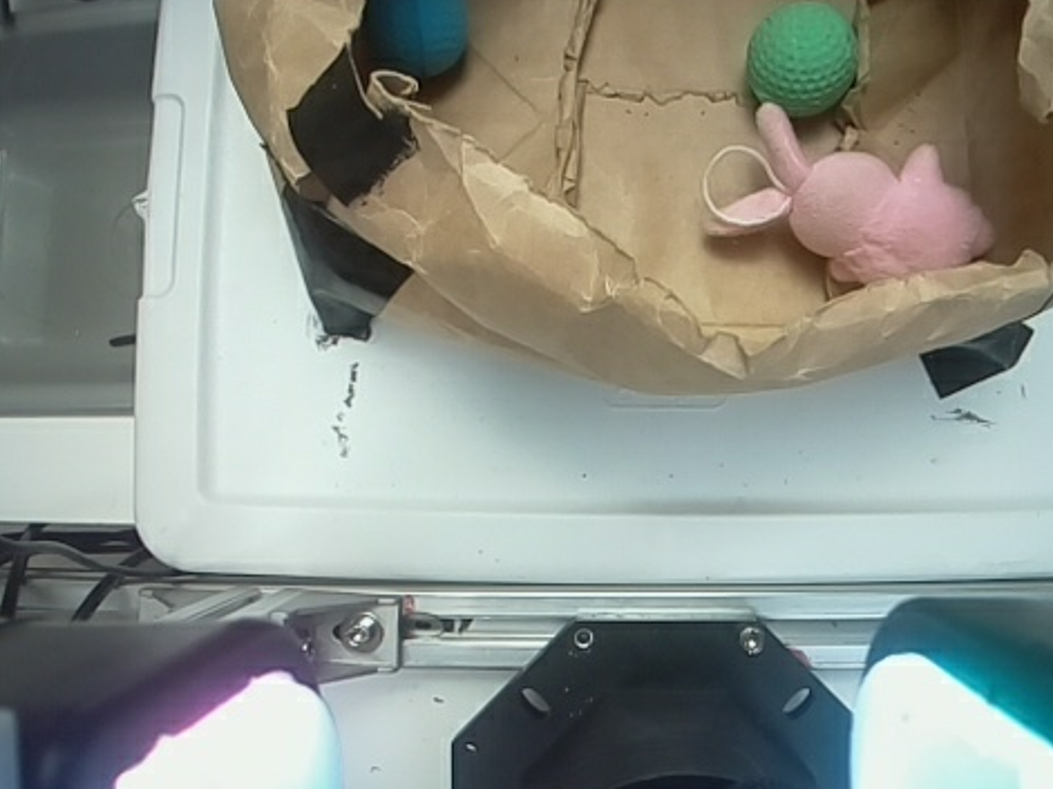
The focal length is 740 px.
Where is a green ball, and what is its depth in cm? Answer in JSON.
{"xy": [805, 56], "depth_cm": 26.2}
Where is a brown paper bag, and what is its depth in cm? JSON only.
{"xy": [560, 242], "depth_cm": 17.0}
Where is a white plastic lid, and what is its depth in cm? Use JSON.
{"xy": [647, 463], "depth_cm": 28.6}
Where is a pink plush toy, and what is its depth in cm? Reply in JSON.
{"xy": [868, 208], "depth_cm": 26.1}
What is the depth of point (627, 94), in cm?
28.8
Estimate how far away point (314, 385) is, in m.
0.293
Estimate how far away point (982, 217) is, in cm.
26.5
